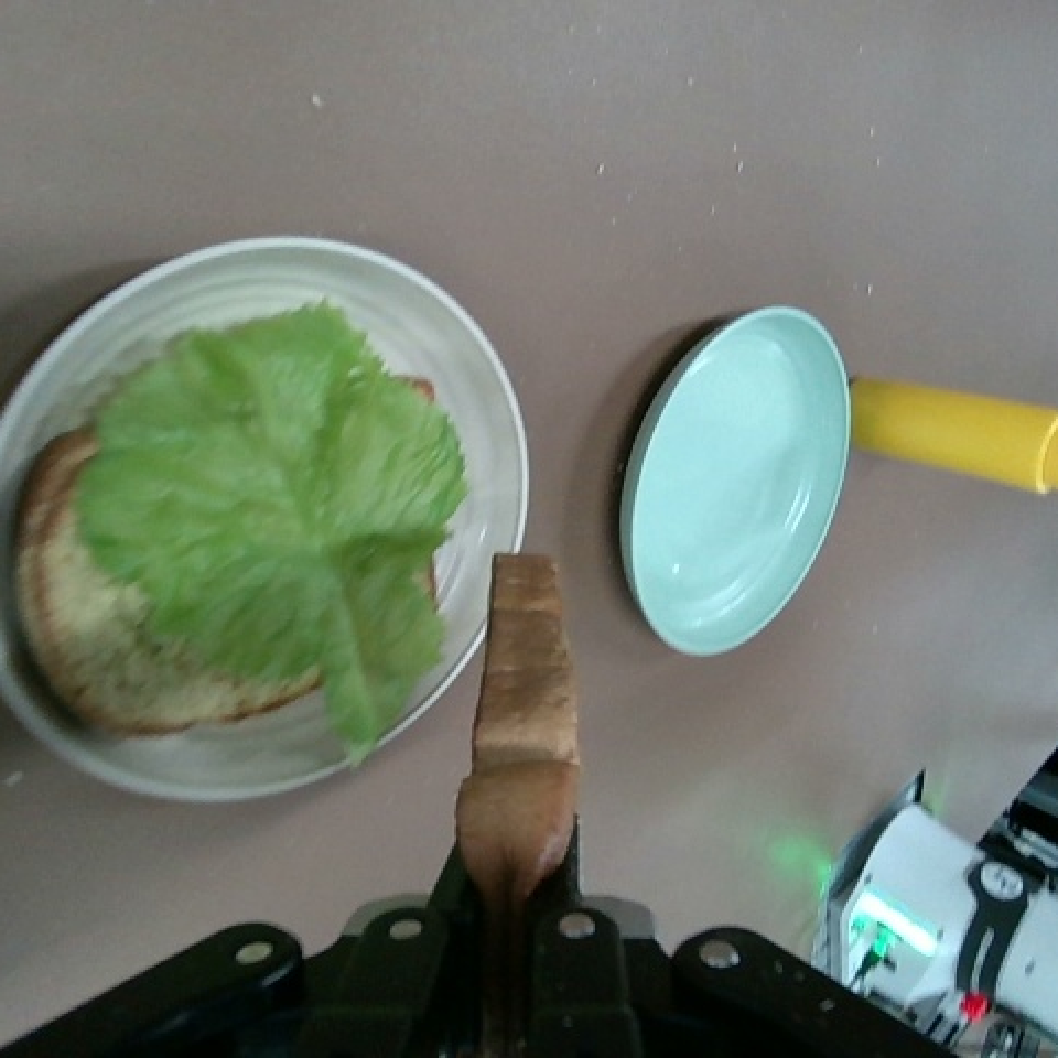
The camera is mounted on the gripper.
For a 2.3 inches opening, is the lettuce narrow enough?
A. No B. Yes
A

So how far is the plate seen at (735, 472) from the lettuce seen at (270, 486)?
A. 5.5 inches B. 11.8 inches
B

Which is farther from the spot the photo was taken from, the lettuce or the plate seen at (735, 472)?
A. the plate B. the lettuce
A

